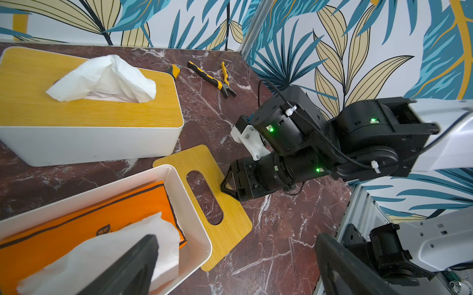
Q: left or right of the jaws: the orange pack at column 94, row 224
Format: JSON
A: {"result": "left"}
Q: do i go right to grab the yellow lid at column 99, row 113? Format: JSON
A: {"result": false}
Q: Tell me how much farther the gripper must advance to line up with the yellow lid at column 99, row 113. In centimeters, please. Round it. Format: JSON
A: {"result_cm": 16}
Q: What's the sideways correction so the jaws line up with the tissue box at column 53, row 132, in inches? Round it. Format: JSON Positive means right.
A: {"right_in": -9}
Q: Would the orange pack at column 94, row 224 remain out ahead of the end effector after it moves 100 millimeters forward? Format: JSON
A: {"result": false}
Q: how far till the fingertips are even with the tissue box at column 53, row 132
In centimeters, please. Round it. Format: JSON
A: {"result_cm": 12}
